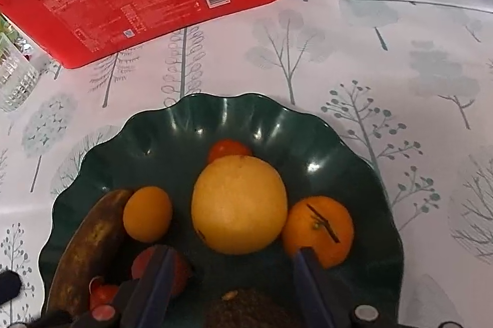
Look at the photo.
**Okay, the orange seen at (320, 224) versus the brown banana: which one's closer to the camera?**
the orange

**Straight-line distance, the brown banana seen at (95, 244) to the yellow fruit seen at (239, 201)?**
roughly 10.3 centimetres

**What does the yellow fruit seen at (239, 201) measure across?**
roughly 4.8 centimetres

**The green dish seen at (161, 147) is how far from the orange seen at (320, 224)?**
roughly 12.7 centimetres

